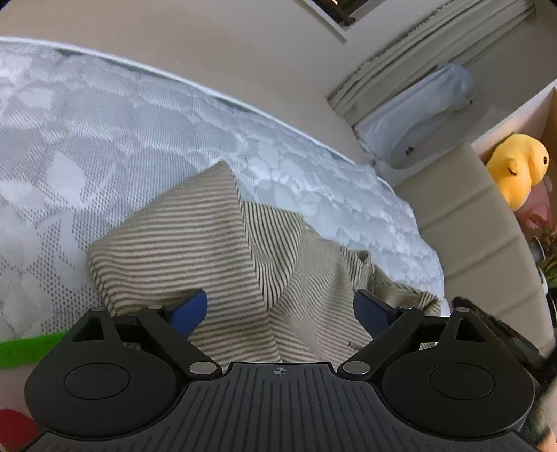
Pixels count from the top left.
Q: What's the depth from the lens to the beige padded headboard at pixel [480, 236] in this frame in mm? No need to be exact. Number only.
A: 632
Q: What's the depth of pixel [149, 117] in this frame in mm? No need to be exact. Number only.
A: 218
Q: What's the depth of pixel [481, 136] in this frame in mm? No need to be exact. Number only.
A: 704
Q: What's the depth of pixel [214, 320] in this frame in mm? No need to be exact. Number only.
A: 139
